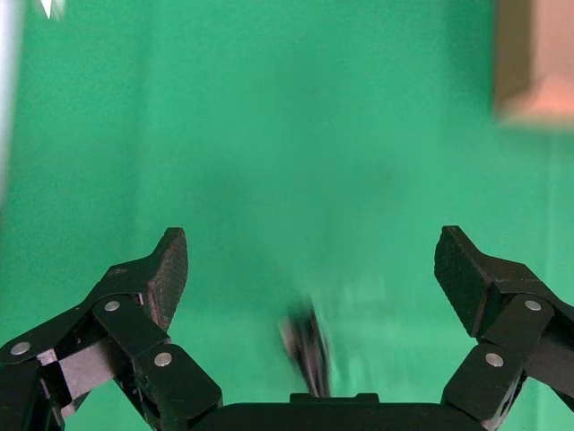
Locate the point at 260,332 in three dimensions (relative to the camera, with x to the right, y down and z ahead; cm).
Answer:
(-2.0, 9.0, 30.1)

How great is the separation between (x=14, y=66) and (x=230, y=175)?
0.571 ft

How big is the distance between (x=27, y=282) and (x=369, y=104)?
11.58 inches

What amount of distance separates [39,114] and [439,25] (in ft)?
1.088

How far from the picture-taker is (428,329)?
32.1cm

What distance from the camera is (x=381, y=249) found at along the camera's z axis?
31.9 centimetres

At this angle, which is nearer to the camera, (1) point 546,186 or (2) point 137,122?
(2) point 137,122

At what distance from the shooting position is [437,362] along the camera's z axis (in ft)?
1.053

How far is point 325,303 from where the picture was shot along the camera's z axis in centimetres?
31.0

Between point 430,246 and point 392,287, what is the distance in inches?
1.87

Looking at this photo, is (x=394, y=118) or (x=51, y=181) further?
(x=394, y=118)

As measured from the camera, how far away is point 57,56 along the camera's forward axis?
289 mm

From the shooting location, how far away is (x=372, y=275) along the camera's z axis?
1.039ft

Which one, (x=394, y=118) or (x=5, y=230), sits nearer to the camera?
(x=5, y=230)

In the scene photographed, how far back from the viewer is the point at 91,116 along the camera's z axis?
291 millimetres

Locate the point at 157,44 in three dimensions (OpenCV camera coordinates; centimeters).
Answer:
(-10.0, -13.2, 30.2)

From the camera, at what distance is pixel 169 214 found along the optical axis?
0.296 meters

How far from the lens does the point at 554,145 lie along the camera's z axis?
34.8 cm

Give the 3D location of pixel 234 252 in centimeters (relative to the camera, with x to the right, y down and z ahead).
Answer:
(-4.0, 2.9, 30.1)

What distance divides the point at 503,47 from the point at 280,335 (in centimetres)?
30.1

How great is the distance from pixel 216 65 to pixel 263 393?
258mm
